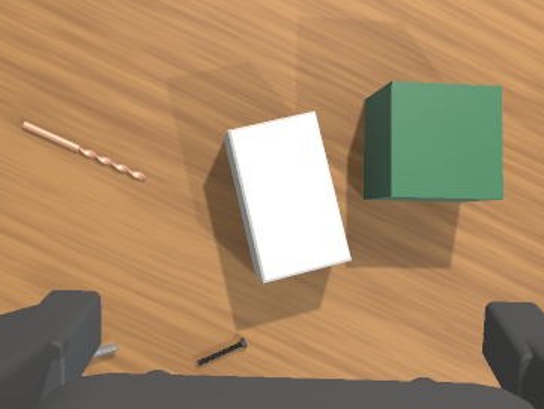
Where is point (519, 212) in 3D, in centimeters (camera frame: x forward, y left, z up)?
(35.3, -12.3, -0.4)

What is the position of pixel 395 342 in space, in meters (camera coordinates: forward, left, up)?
(0.345, -0.059, -0.065)

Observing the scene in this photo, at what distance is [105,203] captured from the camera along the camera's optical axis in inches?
13.04

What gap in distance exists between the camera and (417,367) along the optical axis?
0.346 m

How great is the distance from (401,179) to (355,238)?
0.183 feet

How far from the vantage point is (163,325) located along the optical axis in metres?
0.333

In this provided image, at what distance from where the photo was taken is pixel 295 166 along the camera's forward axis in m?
0.303

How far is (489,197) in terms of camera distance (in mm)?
301

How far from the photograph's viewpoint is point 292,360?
0.339 m

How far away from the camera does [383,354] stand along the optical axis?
0.344 meters

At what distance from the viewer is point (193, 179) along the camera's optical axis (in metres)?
0.336
